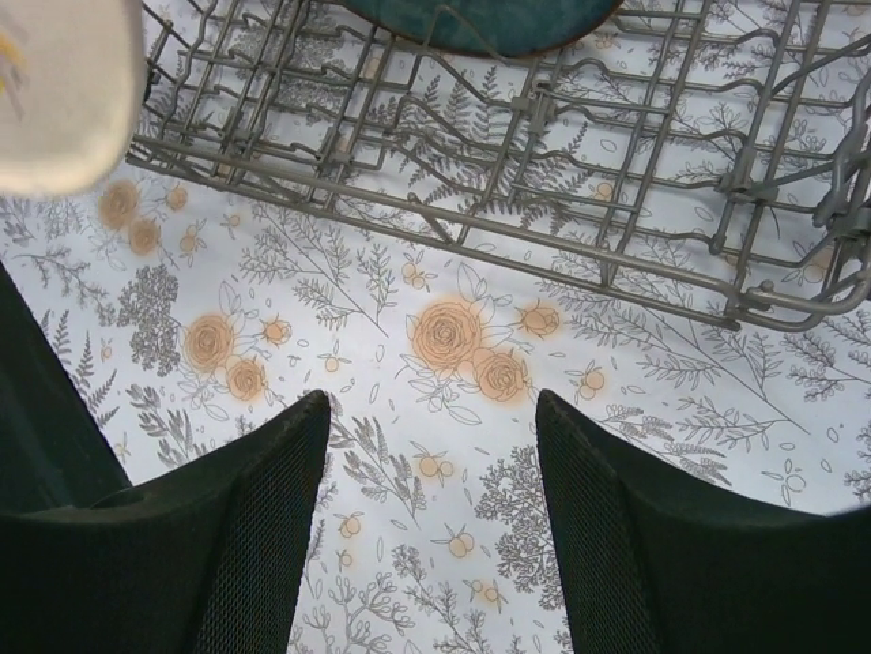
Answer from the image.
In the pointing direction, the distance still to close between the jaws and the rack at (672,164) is 18.2 cm.
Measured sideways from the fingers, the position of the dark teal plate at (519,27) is 4.7 cm to the right.
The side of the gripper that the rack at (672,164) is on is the right.
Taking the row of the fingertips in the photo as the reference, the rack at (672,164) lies above it.
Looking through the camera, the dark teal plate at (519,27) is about 30.1 cm away.
